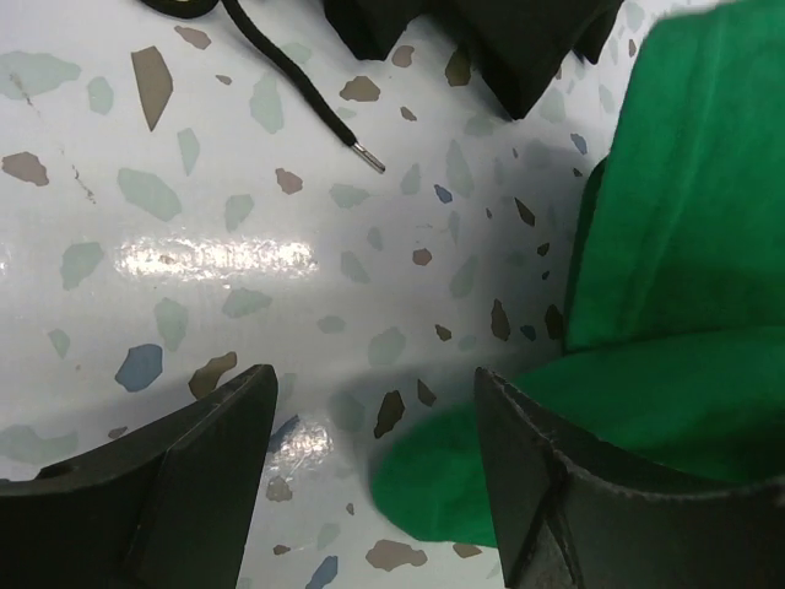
The horizontal offset in the image from the tool tip to the green cloth at (671, 368) is 10 centimetres right.
The forward offset of the green cloth at (671, 368) from the gripper's fingertips along the approach axis is 1 centimetre.
Projected onto the approach axis, the distance from the fingertips to the black garment at (524, 37) comes to 13 centimetres.
To grasp the black garment at (524, 37), the jaws have to slide right.
